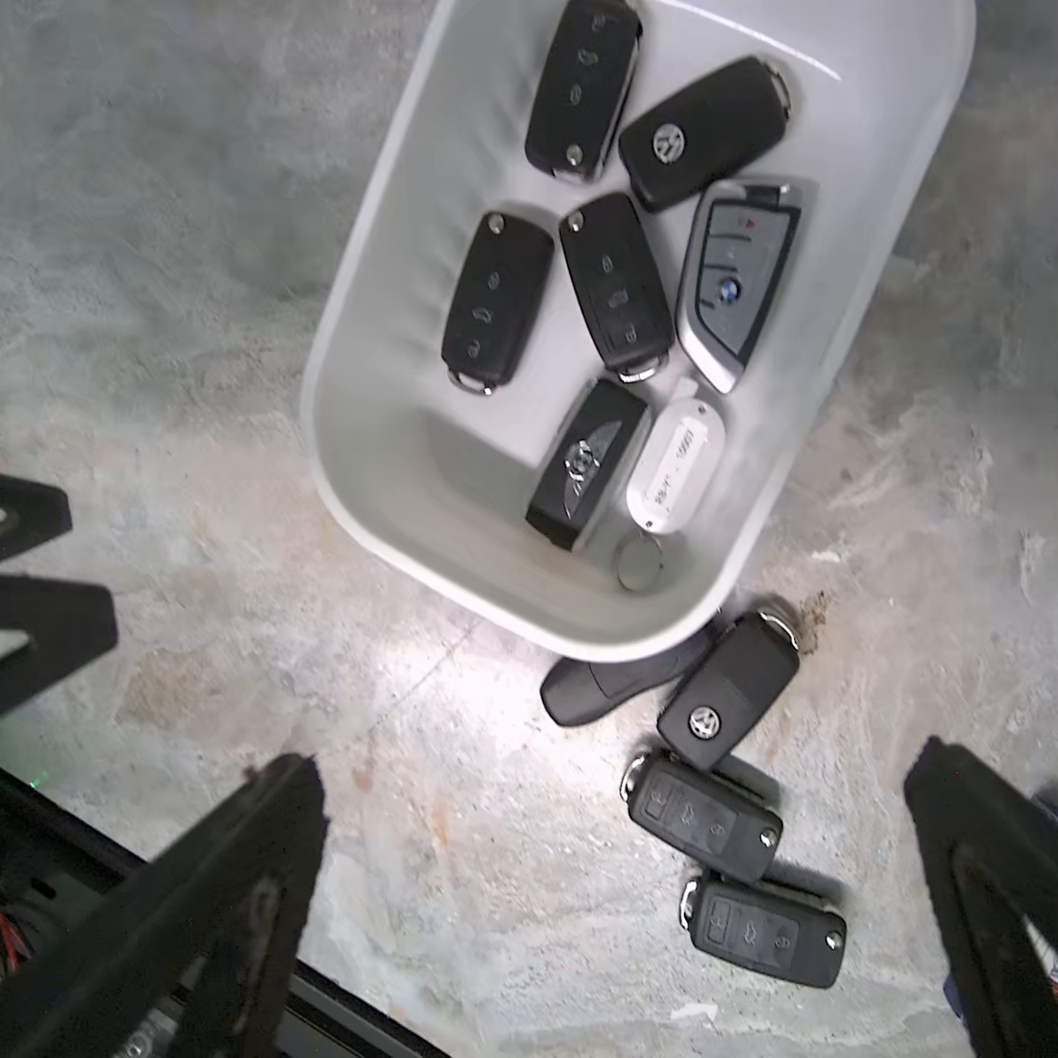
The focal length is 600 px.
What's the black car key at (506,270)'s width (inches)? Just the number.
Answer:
1.4
